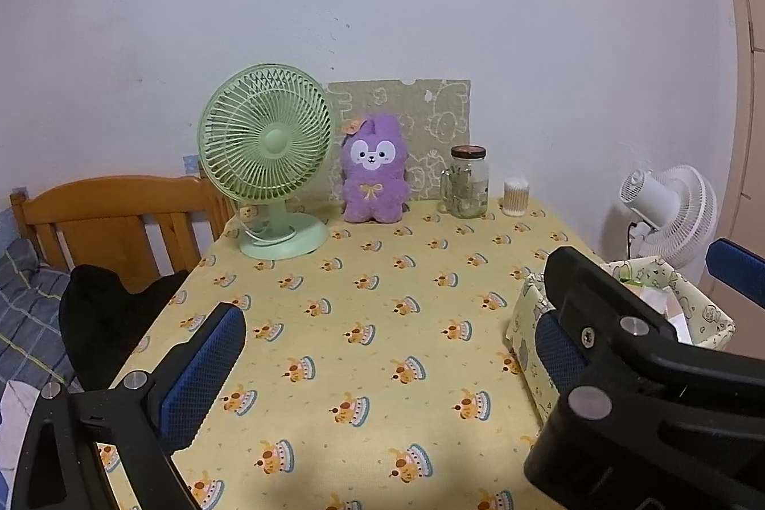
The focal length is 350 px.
**From the viewpoint of someone facing the lens, which side is the white floor fan at (669, 215) on when compared to the purple plush bunny, right or left?**
Left.

**As the camera sees it, on which side, left or right, is the purple plush bunny free to be touched without a sideways swipe also catching the white floor fan at (669, 215)?**
Left.

**If air were blown at the cotton-swab tub at (516, 196) from the outside inward toward the photo's middle, which way would the cotton-swab tub at (516, 196) be pushed, right or left?**
Left.

